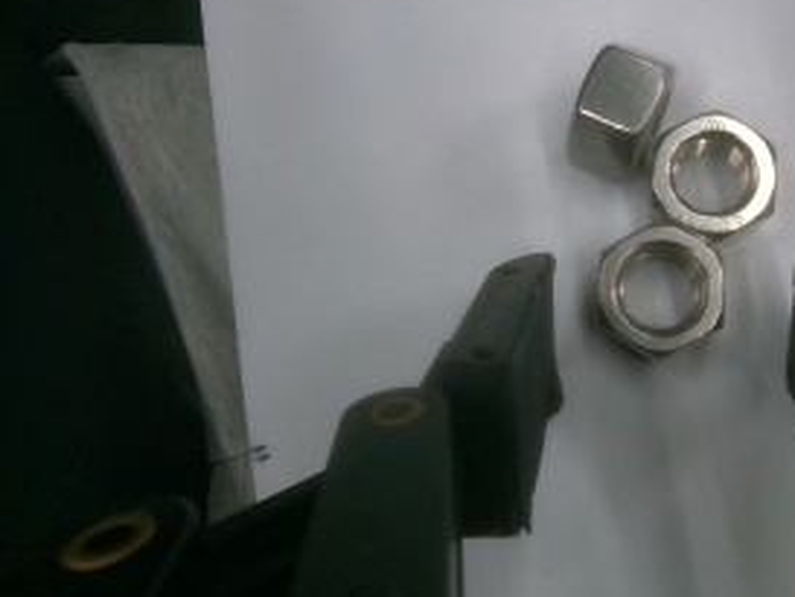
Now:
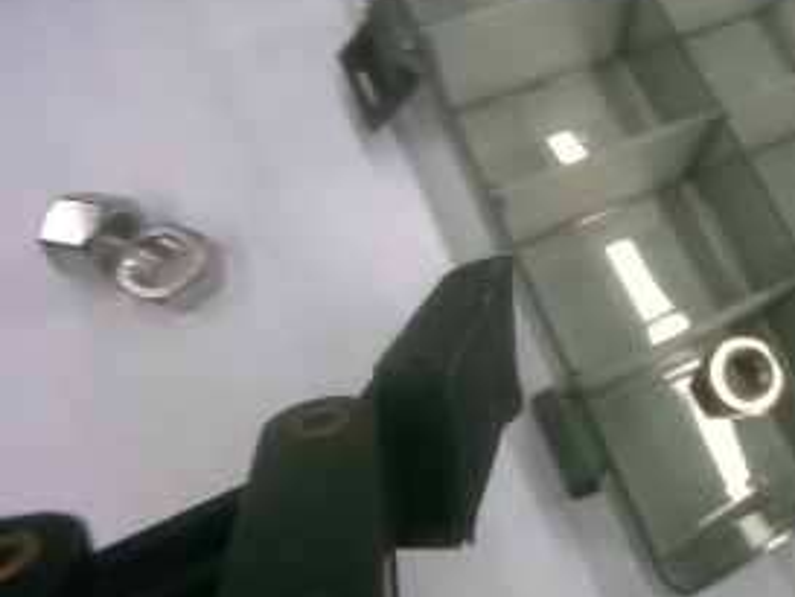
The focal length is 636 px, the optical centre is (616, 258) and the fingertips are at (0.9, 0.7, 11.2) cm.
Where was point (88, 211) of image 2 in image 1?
[654, 79]
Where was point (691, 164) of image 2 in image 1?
out of view
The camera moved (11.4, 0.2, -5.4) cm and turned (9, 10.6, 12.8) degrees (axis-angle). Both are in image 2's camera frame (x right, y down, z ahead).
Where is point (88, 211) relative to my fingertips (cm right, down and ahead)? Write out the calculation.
In image 1: (654, 79)
Lens distortion: small
With the camera's turn undone = (654, 79) rotated by (-9, -10.6, -12.8) degrees = (508, 190)
Disparity in x = 508 − 88 = 420 px
Pixels from centre = 508 − 616 = -108 px
Depth = (focal length × move right − pixels from centre × move ahead) ÷ disparity = (636 × 11.4 − (-108) × (-5.4)) ÷ 420 = (7250.4 − 583.2) ÷ 420 = 6667.2 ÷ 420 = 15.9 cm
Right of the camera ≈ -13.4 cm
Down from the camera ≈ -1.2 cm
Offset = (right, down, depth) − fingertips = (-13.4, -1.2, 15.9) − (0.9, 0.7, 11.2) = (-14.3, -1.9, 4.7) cm
Between the fingers? no
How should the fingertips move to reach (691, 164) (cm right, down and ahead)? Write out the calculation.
In image 1: out of view, so can't triangulate
Depth ≈ 19.1 cm
Right of the camera = (x − centre x) × depth ÷ focal length = (691 − 616) × 19.1 ÷ 636 = 2.3 cm
Down from the camera = (y − centre y) × depth ÷ focal length = (164 − 258) × 19.1 ÷ 636 = -2.8 cm
Offset = (right, down, depth) − fingertips = (2.3, -2.8, 19.1) − (0.9, 0.7, 11.2) = (1.4, -3.5, 7.9) cm
Between the fingers? no
